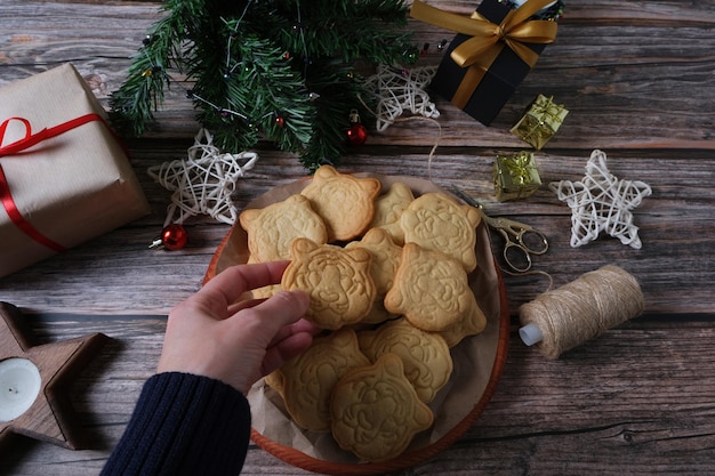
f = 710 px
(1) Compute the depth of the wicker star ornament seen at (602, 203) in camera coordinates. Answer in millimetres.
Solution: About 620 mm from the camera.
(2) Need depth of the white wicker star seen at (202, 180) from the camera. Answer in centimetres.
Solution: It's 62.2 cm away.
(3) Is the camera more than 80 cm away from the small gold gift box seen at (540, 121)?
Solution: No.
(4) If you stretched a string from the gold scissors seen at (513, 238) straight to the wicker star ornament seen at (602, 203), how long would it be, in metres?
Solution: 0.082 m
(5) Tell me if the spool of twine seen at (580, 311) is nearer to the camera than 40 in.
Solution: Yes.
